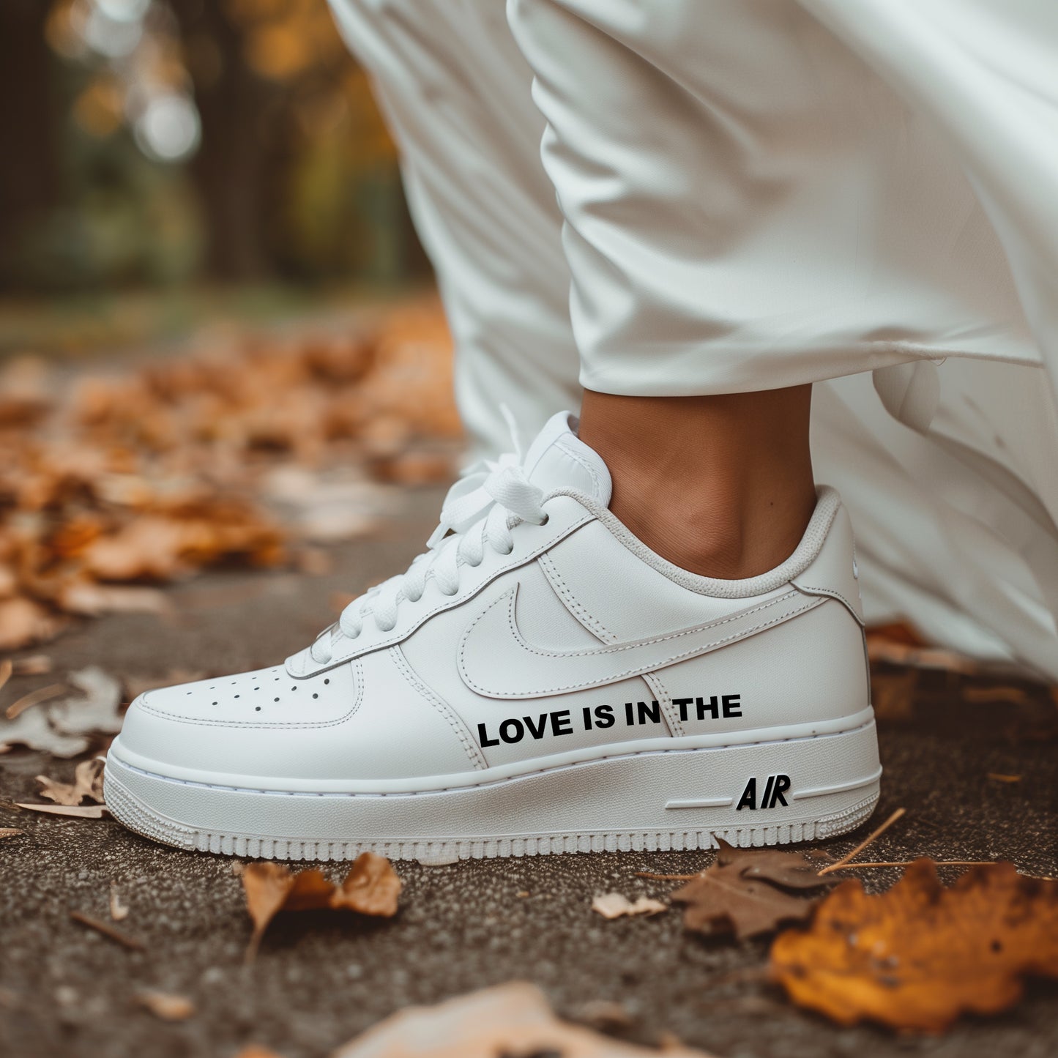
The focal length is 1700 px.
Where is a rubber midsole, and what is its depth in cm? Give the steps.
Pixel: (545, 794)
Opposite edges: (116, 810), (878, 774)
Size in the image = √((878 - 116)² + (810 - 774)²) = 763 px
Real size ≈ 27.6 cm
Distance from the camera = focal length · real size / size in the image = 1700 · 27.6 / 763 = 61.5 cm
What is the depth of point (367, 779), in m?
0.607
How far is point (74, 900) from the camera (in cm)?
56.6
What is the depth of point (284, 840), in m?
0.606
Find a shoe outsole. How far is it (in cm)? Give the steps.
Pixel: (482, 844)
Opposite edges: (123, 823), (874, 807)
Size in the image = √((874 - 123)² + (823 - 807)²) = 751 px
Real size ≈ 27.1 cm
Distance from the camera = focal length · real size / size in the image = 1700 · 27.1 / 751 = 61.3 cm
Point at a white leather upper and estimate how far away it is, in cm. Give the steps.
Pixel: (528, 661)
Opposite edges: (116, 746), (856, 603)
Size in the image = √((856 - 116)² + (746 - 603)²) = 754 px
Real size ≈ 27.1 cm
Distance from the camera = focal length · real size / size in the image = 1700 · 27.1 / 754 = 61.1 cm
